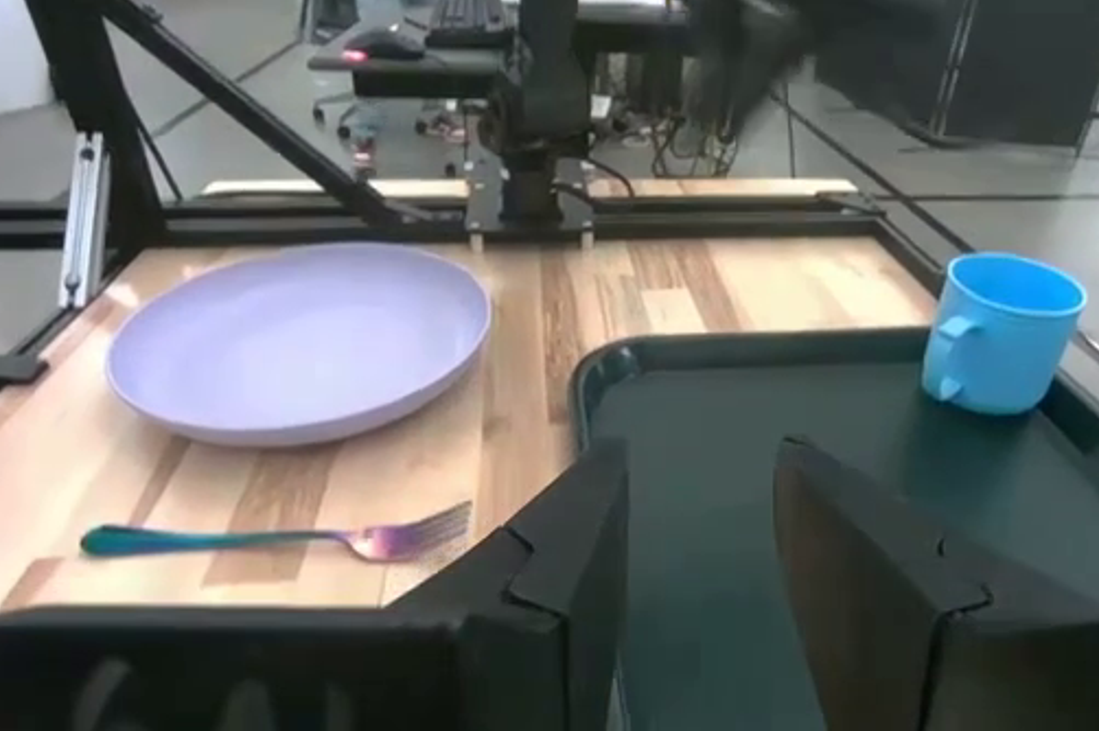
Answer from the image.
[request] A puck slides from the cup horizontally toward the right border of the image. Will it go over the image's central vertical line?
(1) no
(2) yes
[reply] 1
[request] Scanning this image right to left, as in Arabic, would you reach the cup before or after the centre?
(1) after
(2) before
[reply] 2
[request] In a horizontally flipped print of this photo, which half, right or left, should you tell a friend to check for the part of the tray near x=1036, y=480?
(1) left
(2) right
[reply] 1
